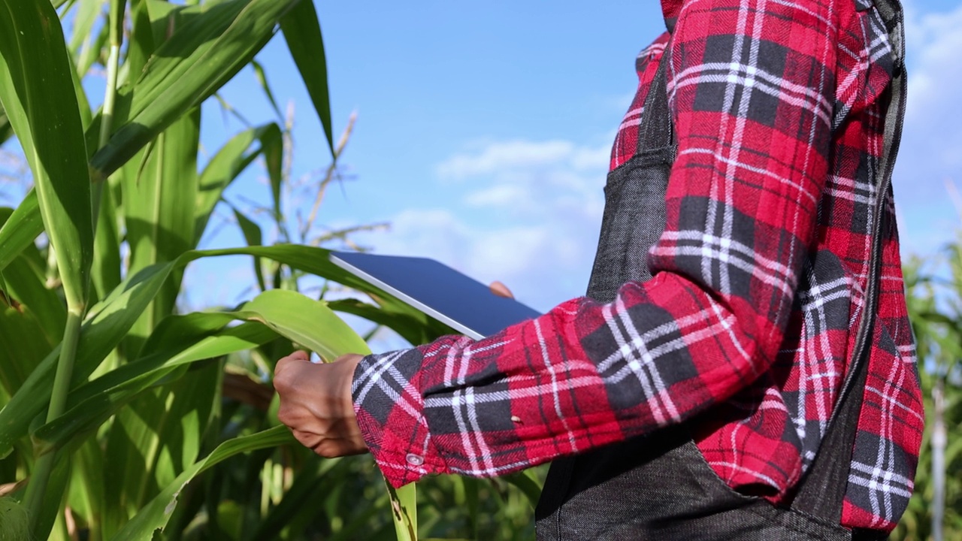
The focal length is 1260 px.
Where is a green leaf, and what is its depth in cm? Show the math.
Location: (149, 373)
Endpoints: (34, 437), (263, 325)
Span in the image = √((263 − 34)² + (437 − 325)²) = 255 px
Physical span ≈ 23.7 cm
Distance = focal length × physical span / span in the image = 1260 × 23.7 / 255 = 117.1 cm
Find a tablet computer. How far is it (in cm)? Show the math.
Location: (437, 291)
Endpoints: (331, 253), (535, 317)
Span in the image = √((535 − 331)² + (317 − 253)²) = 214 px
Physical span ≈ 19.6 cm
Distance = focal length × physical span / span in the image = 1260 × 19.6 / 214 = 115.4 cm
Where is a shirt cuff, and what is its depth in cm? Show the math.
Location: (394, 416)
Endpoints: (380, 355), (411, 482)
Span in the image = √((411 − 380)² + (482 − 355)²) = 131 px
Physical span ≈ 10.0 cm
Distance = focal length × physical span / span in the image = 1260 × 10.0 / 131 = 96.2 cm
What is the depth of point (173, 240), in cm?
148.0
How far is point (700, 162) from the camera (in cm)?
92.2
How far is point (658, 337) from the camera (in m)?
0.90
